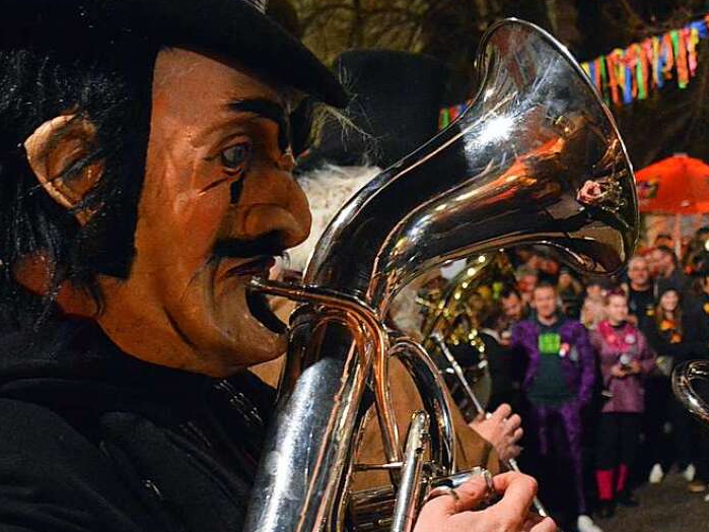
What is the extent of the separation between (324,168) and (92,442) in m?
2.21

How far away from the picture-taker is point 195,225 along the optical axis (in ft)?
3.98

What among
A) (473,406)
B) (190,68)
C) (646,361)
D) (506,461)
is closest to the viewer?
(190,68)

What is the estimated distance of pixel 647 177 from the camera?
549 inches

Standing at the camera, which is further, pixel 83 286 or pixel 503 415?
pixel 503 415

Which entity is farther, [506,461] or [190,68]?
[506,461]

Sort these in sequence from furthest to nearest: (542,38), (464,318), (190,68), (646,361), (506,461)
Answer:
(646,361) > (464,318) > (506,461) > (542,38) > (190,68)

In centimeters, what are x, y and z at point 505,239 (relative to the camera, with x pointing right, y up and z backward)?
(27, 5, -166)

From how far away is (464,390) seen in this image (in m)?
3.77

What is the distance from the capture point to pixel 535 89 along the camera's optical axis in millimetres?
1609

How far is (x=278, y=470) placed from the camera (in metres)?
1.22

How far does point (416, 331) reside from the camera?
3.42 meters

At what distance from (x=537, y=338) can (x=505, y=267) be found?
1.29m

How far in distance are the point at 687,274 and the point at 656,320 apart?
2613 millimetres

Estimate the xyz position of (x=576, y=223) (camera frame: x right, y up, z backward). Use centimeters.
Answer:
(41, 8, -169)

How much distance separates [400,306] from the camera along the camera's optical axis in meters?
3.44

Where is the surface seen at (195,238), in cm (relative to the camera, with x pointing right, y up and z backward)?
(-22, 4, -122)

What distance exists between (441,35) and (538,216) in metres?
13.6

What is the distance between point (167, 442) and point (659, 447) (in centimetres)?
641

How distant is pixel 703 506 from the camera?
614 centimetres

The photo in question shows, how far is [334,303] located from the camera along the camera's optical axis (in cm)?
134

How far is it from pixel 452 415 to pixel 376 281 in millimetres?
319
